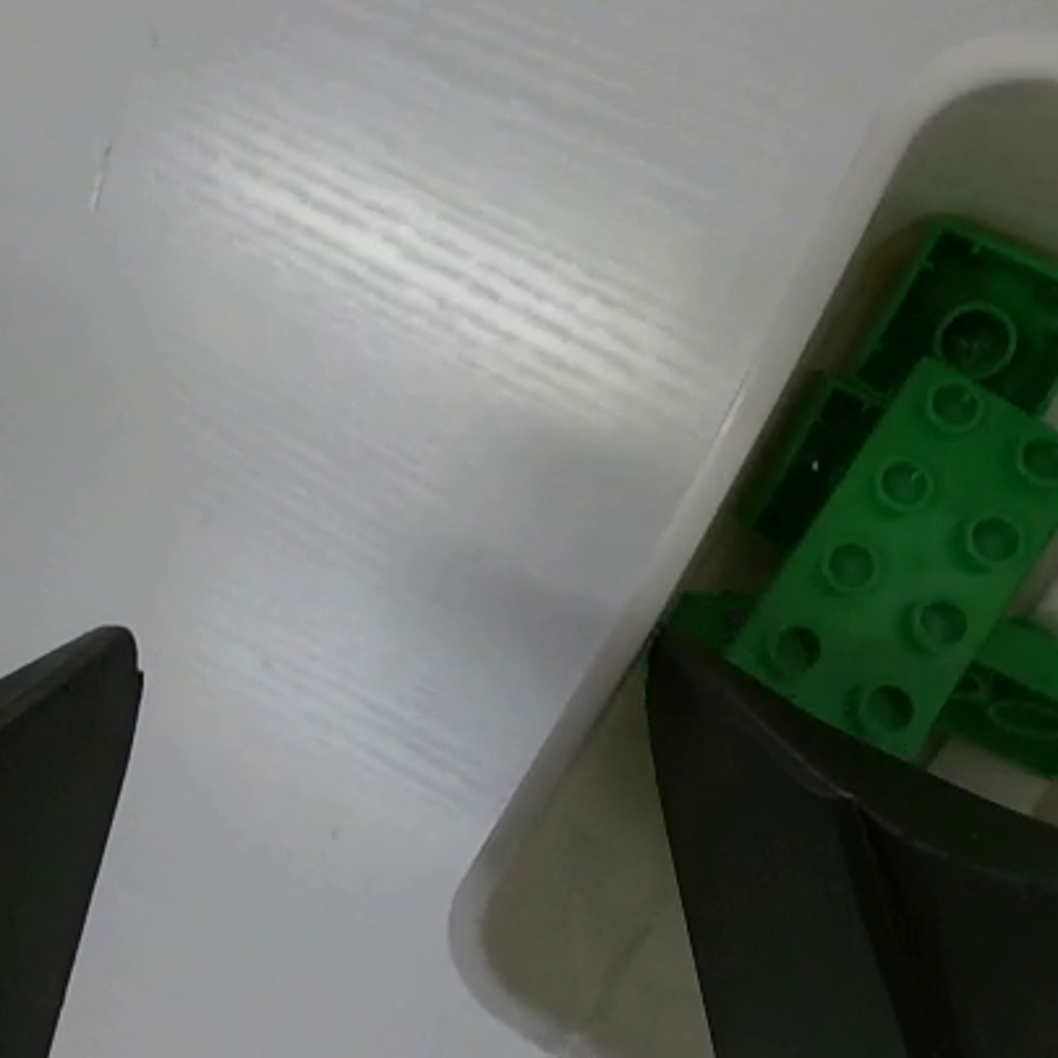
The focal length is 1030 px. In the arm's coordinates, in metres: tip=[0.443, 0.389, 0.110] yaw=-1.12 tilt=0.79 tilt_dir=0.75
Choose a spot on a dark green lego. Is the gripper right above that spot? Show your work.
Dark green lego: pixel (884, 604)
Spot straight below the gripper: (514, 560)
Error right in the picture ≈ 0.070 m
Error up in the picture ≈ 0.004 m
Picture right, in the arm's axes = (cos(yaw), sin(yaw)) = (cos(-1.12), sin(-1.12)) = (0.436, -0.900)
Picture up, in the arm's axes = (-sin(yaw), cos(yaw)) = (0.900, 0.436)
Move = error right × picture right + error up × picture up = 0.070 × (0.436, -0.900) + 0.004 × (0.900, 0.436) = (0.034, -0.061) m
Target = tip + move = (0.443, 0.389) + (0.034, -0.061) = (0.477, 0.328) m
Distance to move = √(0.034² + (-0.061)²) = 0.070 m
Lined up (within 0.02 m)? 0.070 ≥ 0.02, so no
